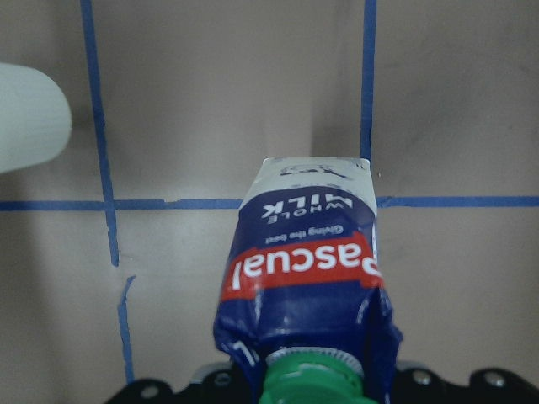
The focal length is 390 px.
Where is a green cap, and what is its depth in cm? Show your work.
Pixel: (301, 378)
Opposite edges: (265, 377), (359, 377)
Span in the image = 359 - 265 = 94 px
Actual span: about 2.7 cm
Distance = focal length * actual span / span in the image = 390 * 2.7 / 94 = 11.2 cm
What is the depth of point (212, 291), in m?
0.397
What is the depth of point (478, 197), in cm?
35.7
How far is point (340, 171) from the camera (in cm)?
19.6
